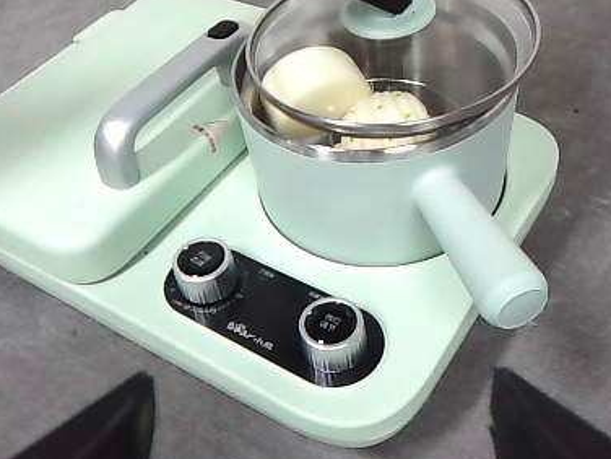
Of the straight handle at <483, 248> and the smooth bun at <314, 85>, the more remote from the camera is the smooth bun.
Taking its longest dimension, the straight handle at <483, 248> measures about 8.8 centimeters.
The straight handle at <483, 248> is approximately 2.8 centimeters in width.
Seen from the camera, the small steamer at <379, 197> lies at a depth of 36.8 centimeters.
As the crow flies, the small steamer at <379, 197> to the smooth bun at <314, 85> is 8.6 centimeters.
